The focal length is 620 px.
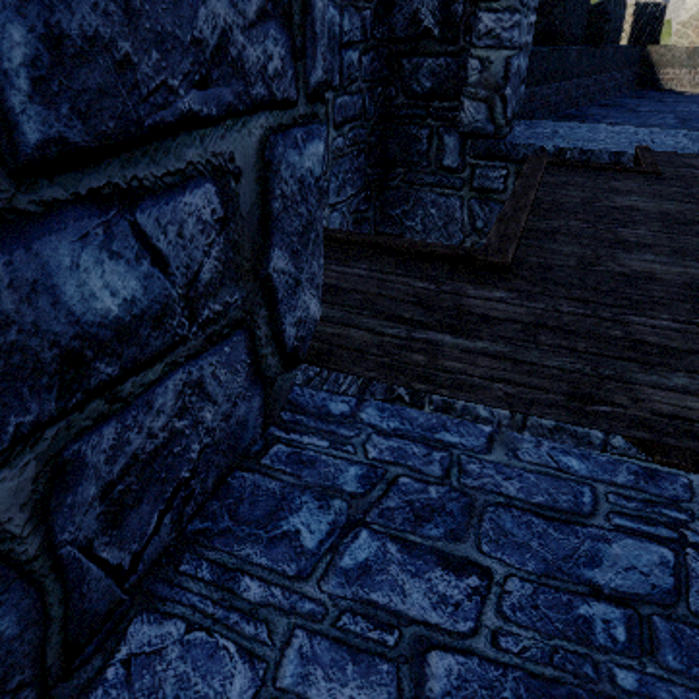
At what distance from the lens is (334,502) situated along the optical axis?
1.80 meters

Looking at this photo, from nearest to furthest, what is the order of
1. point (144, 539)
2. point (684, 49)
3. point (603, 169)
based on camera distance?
1. point (144, 539)
2. point (603, 169)
3. point (684, 49)

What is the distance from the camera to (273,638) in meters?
1.43

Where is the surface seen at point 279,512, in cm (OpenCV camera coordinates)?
(-19, 43, 176)

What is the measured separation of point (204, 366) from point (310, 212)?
71 centimetres

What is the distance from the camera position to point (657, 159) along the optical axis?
21.0ft

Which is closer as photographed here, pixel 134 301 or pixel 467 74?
pixel 134 301

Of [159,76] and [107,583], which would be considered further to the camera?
[107,583]

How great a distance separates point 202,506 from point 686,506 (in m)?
1.37

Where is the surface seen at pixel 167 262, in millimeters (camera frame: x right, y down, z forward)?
(-396, -194, 1322)

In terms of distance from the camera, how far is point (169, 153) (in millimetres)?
1243

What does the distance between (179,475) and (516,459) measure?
3.41 feet

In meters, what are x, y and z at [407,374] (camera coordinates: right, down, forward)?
(0.22, 0.08, 2.40)

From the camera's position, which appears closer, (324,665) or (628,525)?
(324,665)

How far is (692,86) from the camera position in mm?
15339

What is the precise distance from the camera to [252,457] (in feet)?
6.42

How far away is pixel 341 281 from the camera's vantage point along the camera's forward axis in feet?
10.3

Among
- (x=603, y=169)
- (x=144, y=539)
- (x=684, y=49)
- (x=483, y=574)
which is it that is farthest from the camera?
(x=684, y=49)

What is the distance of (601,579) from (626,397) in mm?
898

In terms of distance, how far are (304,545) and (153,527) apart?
1.26ft

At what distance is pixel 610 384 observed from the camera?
2390mm

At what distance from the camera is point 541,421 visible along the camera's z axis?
349 inches

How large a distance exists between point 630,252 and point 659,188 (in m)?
1.95
